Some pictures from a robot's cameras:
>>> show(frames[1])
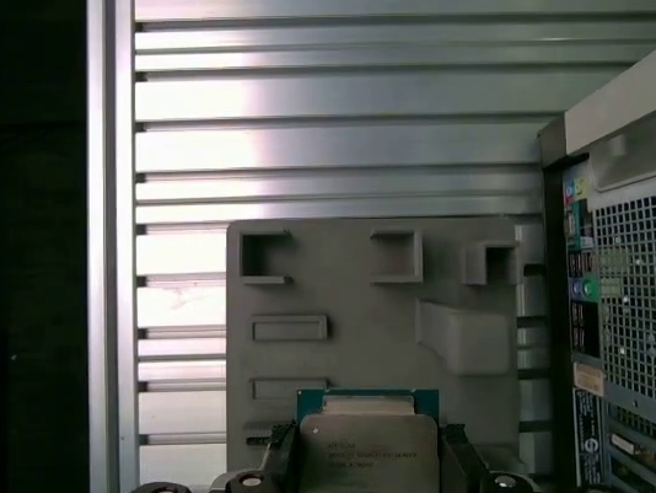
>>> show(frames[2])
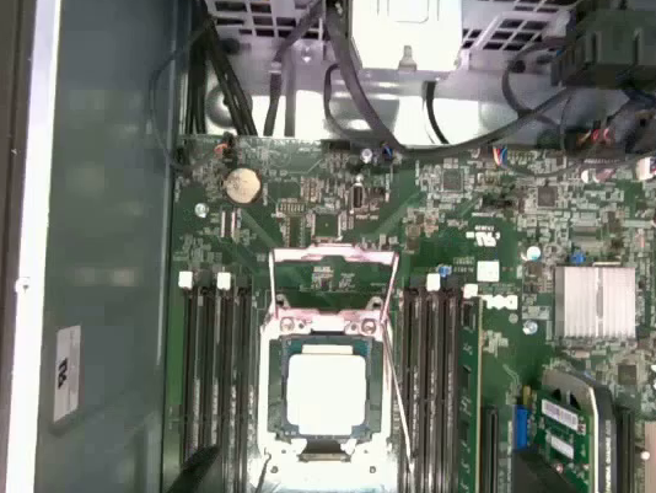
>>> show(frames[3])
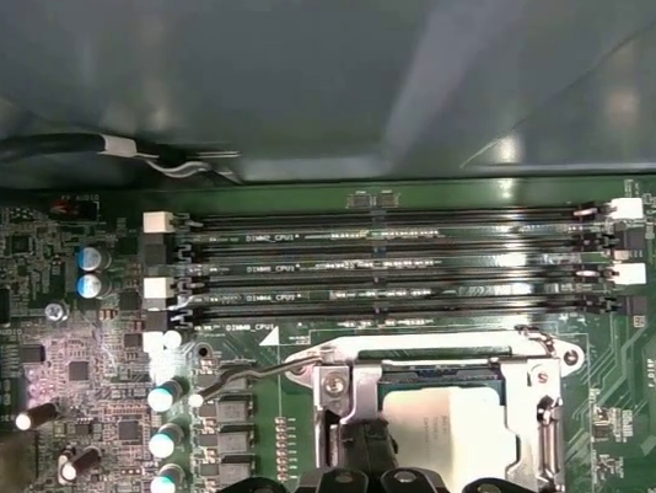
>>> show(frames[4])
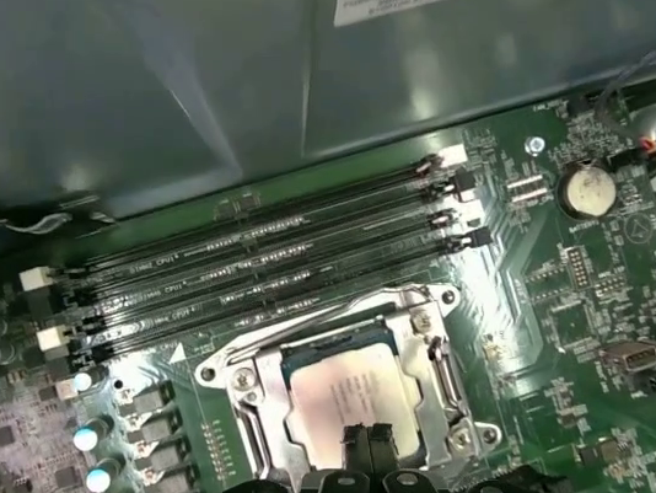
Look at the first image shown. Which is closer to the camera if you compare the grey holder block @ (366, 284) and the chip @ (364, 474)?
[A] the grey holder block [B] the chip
B
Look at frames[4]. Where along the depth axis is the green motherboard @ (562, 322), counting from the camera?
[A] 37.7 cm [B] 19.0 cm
B
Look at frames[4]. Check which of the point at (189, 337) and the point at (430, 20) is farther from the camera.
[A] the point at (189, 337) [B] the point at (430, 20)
A
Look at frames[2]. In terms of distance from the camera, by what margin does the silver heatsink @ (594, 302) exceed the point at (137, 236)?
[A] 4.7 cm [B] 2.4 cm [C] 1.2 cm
A
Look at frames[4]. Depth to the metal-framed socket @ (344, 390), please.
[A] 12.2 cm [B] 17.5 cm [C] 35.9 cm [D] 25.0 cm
B
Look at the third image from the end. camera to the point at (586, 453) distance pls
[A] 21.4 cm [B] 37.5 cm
A
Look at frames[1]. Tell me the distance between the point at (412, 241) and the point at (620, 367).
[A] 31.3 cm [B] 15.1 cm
B
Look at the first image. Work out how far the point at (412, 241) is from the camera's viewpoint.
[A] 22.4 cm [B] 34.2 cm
B
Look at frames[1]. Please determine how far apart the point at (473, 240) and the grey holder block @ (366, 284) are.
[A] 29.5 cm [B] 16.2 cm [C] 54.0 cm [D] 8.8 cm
D
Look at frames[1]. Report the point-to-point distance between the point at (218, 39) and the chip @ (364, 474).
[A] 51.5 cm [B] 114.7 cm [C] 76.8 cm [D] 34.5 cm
D
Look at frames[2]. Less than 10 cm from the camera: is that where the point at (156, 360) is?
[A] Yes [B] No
B
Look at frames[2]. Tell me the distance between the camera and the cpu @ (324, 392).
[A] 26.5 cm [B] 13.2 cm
A
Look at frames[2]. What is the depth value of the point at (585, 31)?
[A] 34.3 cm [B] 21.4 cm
B
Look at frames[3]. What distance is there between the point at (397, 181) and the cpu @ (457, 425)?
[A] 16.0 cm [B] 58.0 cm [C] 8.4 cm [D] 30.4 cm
C
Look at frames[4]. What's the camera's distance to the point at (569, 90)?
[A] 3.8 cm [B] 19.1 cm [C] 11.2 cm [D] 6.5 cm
B
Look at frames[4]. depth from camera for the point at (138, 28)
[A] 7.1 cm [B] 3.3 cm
A
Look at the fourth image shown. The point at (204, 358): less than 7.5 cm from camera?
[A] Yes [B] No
B
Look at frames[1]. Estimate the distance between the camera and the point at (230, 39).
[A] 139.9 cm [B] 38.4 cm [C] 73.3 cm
B
